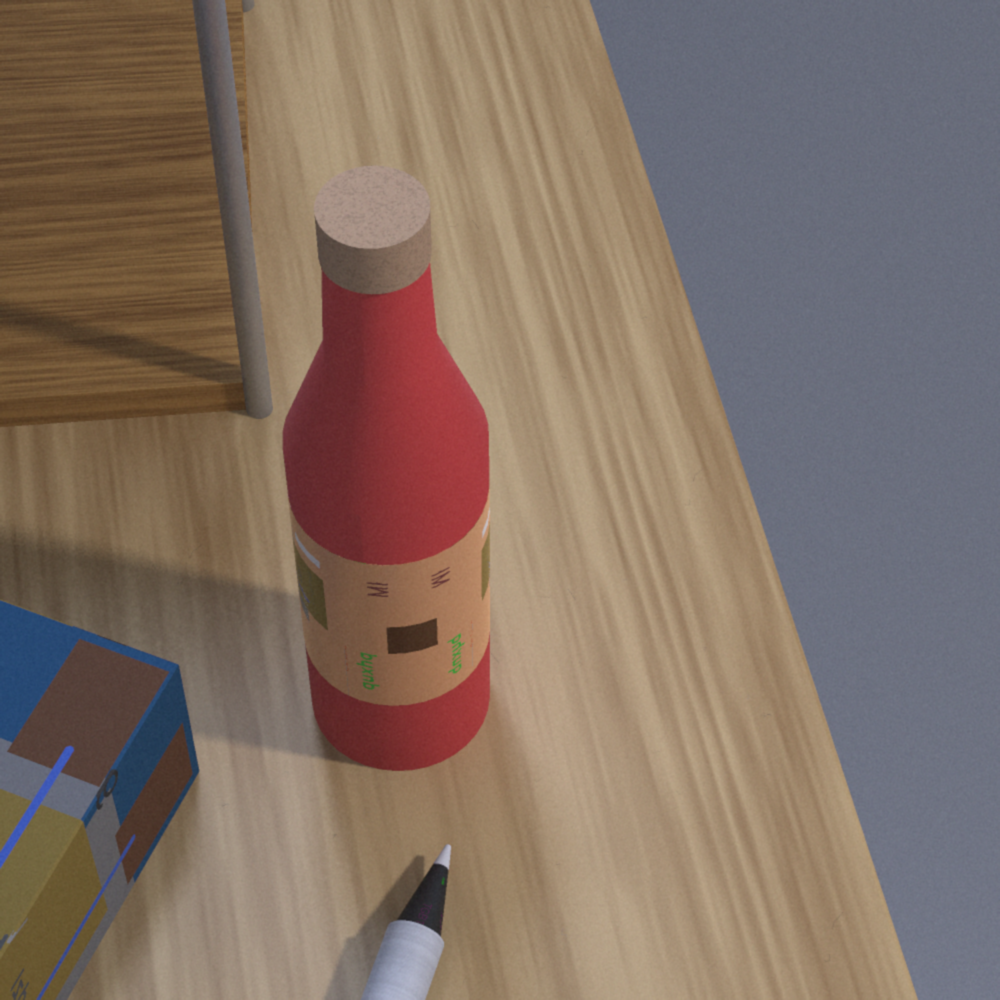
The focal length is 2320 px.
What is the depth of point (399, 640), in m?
0.70
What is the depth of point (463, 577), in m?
0.69
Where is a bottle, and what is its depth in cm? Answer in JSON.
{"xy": [388, 491], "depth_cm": 65.0}
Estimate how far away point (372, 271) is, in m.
0.60
